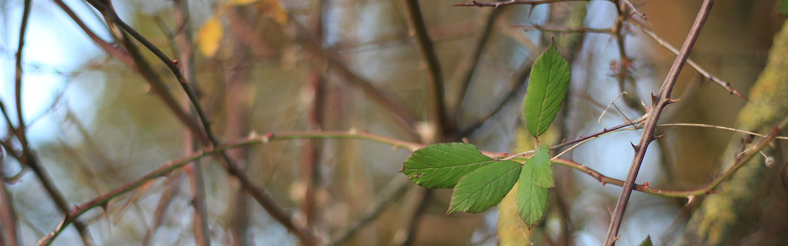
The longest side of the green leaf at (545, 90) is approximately 50 millimetres.
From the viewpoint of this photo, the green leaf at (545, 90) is 286 millimetres away.
